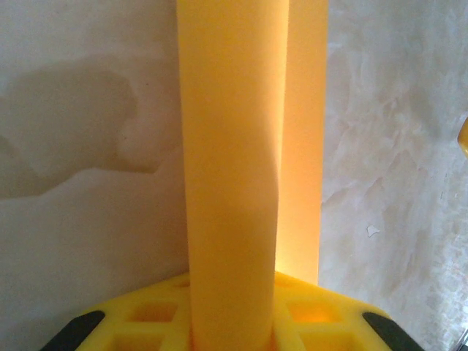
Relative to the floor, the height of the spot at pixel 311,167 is zero centimetres.
